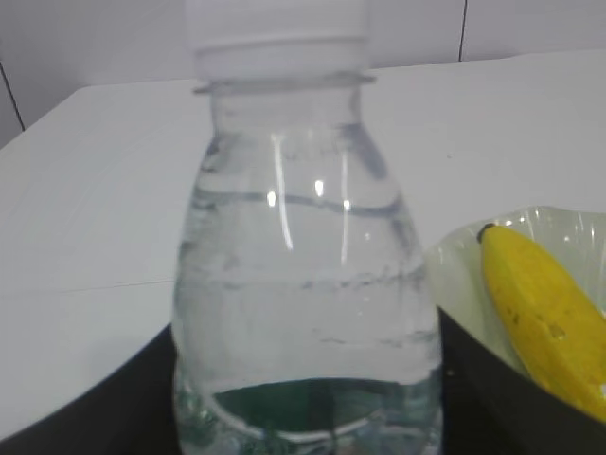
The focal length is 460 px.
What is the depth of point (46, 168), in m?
0.484
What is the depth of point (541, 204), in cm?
36.4
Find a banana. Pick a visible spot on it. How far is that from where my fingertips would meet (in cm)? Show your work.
Where the fingertips would meet: pixel (311, 334), depth ≈ 12.0 cm
Banana: pixel (556, 329), depth ≈ 20.0 cm
Forward = object depth - fingertip depth = 20.0 - 12.0 = 8.0 cm
Right of the fingertips ≈ 10.5 cm
Down from the fingertips ≈ 1.8 cm
Straight-line distance = √(forward² + right² + down²) = √(8.0² + 10.5² + 1.8²) = 13.3 cm
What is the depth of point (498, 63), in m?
0.748
